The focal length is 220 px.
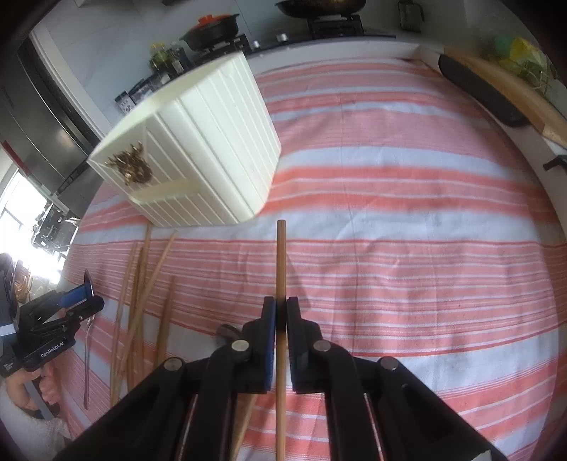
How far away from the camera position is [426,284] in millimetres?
120

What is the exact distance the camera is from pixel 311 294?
0.144 meters

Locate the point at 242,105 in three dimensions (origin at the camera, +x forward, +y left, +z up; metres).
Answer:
(0.144, 0.029, 0.110)

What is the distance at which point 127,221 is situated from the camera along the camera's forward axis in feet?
0.876

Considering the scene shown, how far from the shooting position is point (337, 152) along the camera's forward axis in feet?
0.651

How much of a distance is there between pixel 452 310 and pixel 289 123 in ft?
0.886

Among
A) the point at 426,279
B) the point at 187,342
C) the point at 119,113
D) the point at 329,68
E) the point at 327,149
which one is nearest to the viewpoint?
the point at 426,279

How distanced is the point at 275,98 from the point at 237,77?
0.725 feet

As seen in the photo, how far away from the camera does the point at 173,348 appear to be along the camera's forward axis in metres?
0.152

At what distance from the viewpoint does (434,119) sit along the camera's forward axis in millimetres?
189

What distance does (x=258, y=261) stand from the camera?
0.555ft

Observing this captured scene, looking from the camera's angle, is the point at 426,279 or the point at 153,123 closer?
the point at 153,123

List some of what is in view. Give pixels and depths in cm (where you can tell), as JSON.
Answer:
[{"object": "wooden board", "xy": [506, 88]}, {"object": "holder", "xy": [198, 152], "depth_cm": 12.5}]

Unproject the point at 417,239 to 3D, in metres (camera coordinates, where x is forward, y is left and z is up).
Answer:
(0.137, -0.101, 0.004)

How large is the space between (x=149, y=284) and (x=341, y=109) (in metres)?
0.308

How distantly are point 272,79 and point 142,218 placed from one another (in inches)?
15.39

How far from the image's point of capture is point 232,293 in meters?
0.162

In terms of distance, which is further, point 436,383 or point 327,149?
point 327,149
